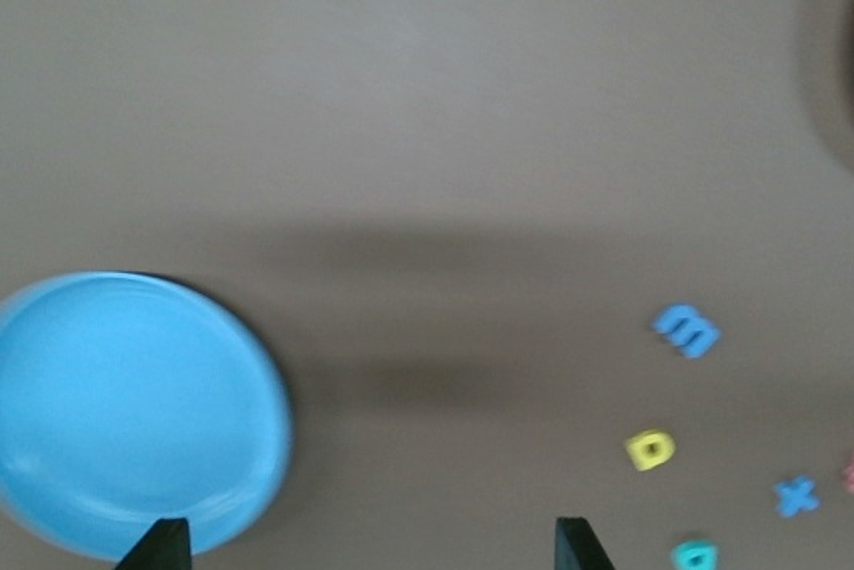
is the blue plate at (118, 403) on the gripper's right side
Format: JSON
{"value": false}

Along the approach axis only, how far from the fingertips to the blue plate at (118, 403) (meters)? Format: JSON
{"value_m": 0.236}

